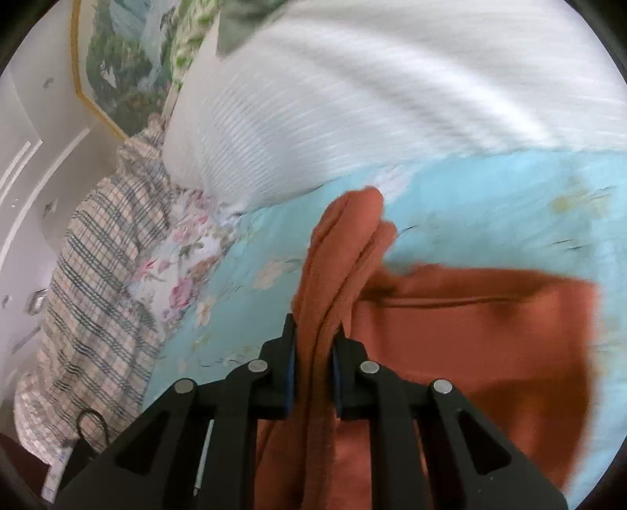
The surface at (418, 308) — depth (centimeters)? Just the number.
15.8

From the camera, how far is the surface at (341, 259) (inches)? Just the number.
4.1

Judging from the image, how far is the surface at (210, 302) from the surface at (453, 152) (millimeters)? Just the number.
559

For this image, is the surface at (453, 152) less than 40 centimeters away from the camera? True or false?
true

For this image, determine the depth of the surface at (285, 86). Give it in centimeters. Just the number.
26.3

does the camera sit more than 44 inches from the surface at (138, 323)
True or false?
false

